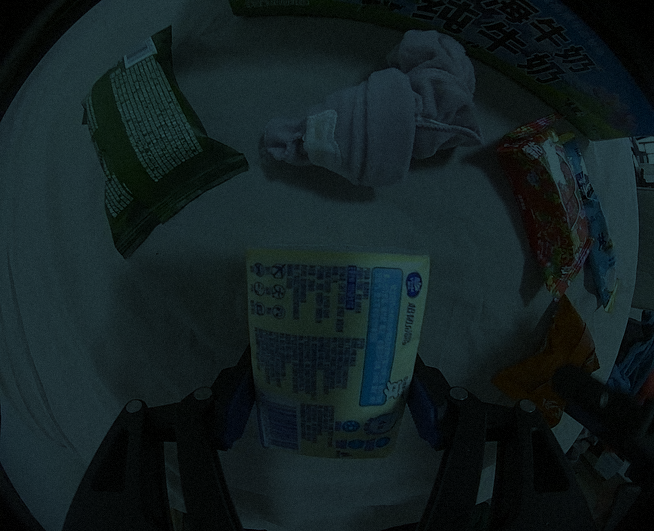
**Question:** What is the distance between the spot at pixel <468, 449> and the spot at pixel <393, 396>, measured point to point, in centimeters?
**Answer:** Looks like 4.1cm.

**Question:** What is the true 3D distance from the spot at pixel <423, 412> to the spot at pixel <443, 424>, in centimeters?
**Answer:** roughly 1.1cm

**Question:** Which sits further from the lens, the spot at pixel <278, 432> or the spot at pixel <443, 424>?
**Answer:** The spot at pixel <278, 432> is the more distant one.

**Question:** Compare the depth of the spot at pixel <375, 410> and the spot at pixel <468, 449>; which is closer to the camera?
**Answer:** The closer one is the spot at pixel <468, 449>.

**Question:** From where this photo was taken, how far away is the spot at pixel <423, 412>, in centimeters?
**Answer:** 7.1cm.

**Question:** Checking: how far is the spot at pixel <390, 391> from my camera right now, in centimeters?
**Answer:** About 8.7cm from the camera.

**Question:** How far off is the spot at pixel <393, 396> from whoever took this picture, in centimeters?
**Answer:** Estimated at 8.7cm.

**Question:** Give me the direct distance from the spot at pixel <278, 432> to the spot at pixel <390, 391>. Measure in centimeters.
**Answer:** About 5.4cm.

